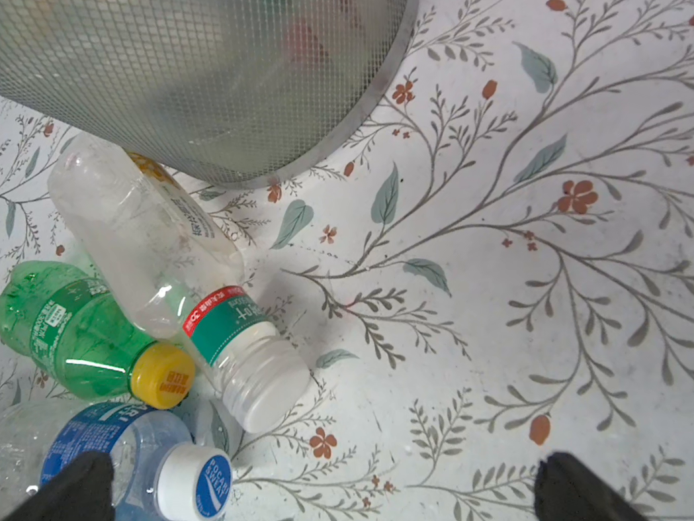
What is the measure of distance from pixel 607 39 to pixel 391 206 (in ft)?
0.41

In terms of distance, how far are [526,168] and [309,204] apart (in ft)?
0.40

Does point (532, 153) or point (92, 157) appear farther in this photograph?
point (92, 157)

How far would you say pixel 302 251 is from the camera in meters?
0.26

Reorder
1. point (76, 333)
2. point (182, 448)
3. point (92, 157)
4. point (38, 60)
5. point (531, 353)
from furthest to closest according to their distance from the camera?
point (92, 157)
point (76, 333)
point (182, 448)
point (531, 353)
point (38, 60)

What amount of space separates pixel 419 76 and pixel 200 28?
0.13 meters

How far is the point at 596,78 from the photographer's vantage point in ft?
0.68

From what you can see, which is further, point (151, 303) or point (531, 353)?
point (151, 303)

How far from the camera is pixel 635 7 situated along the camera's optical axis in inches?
8.11

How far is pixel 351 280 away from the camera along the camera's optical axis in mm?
243

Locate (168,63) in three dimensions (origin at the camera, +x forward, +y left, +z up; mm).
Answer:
(177, 75, 77)

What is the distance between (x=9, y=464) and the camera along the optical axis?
24.9 cm

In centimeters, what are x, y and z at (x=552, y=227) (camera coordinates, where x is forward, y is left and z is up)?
(20.4, -9.2, 1.5)

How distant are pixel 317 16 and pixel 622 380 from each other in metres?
0.19

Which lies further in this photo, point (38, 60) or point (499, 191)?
point (499, 191)

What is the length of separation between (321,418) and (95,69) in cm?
18.4

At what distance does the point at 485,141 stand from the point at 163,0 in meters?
0.16

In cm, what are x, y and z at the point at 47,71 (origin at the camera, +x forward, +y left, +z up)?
(16.3, 11.7, 6.9)

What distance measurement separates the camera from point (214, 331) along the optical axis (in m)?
0.22

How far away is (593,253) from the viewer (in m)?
0.20

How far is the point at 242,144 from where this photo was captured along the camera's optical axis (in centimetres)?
23.9

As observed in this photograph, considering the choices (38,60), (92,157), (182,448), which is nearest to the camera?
(38,60)

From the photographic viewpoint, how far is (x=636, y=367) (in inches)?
7.16
